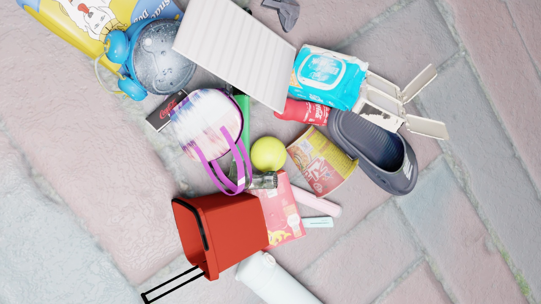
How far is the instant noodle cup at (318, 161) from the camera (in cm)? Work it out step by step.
Opposite edges: (297, 136), (343, 182)
Actual size ≈ 12.1 cm
Size in the image = √((343 − 297)² + (182 − 136)²) = 65 px
Focal length ≈ 390 px
Depth = focal length × actual size / size in the image = 390 × 12.1 / 65 = 72.6 cm
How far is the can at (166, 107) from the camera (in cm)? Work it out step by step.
Opposite edges: (151, 126), (186, 92)
Actual size ≈ 8.3 cm
Size in the image = √((186 − 151)² + (126 − 92)²) = 49 px
Depth = focal length × actual size / size in the image = 390 × 8.3 / 49 = 66.1 cm
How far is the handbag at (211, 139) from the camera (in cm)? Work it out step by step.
Opposite edges: (192, 91), (242, 191)
Actual size ≈ 18.0 cm
Size in the image = √((242 − 192)² + (191 − 91)²) = 112 px
Depth = focal length × actual size / size in the image = 390 × 18.0 / 112 = 62.7 cm
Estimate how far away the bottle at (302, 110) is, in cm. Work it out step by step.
Opposite edges: (274, 112), (327, 121)
Actual size ≈ 10.2 cm
Size in the image = √((327 − 274)² + (121 − 112)²) = 54 px
Depth = focal length × actual size / size in the image = 390 × 10.2 / 54 = 73.7 cm
